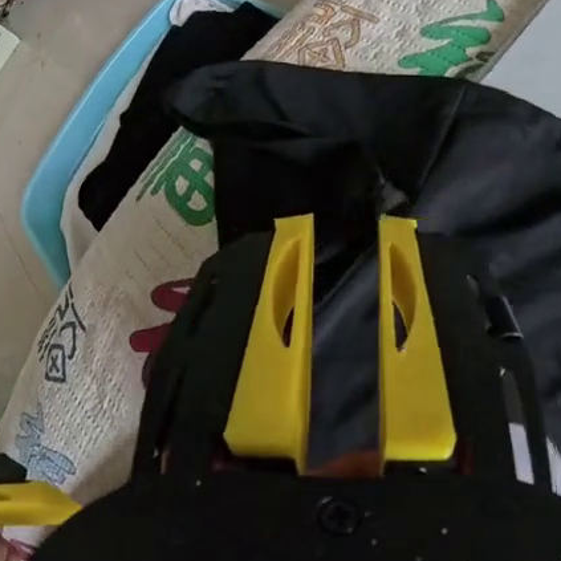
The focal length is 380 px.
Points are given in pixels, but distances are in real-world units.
Operator: need distance point x=394, y=36 to point x=157, y=51
Robot: 53.7cm
Operator: need distance point x=291, y=139 to point x=121, y=418
Robot: 25.7cm
Operator: need distance point x=466, y=145 to point x=299, y=170
Robot: 10.7cm
